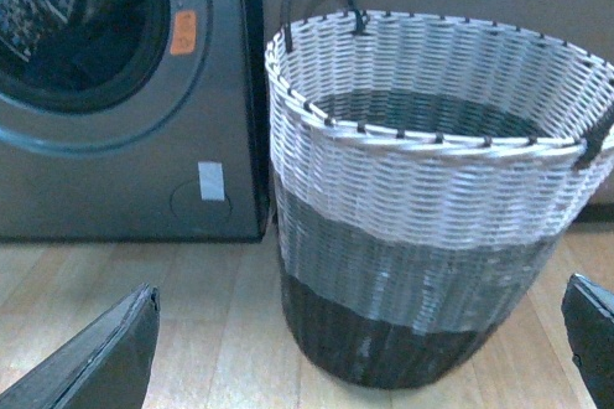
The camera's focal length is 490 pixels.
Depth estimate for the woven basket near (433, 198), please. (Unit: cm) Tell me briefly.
Around 47.7 cm.
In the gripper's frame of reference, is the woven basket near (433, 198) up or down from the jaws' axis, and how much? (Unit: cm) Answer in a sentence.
Move the gripper 18.4 cm down.
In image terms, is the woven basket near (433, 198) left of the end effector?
no
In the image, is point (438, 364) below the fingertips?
Yes.
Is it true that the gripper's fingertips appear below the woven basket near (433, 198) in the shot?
Yes.
